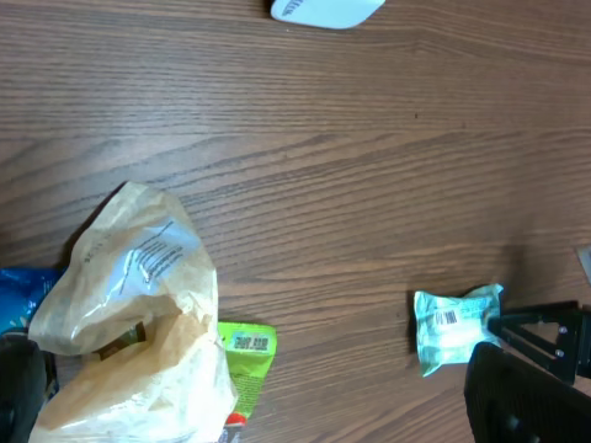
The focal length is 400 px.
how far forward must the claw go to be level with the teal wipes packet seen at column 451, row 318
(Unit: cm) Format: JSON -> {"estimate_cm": 25.6}
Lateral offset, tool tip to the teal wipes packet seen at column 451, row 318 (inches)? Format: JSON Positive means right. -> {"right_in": 8.2}
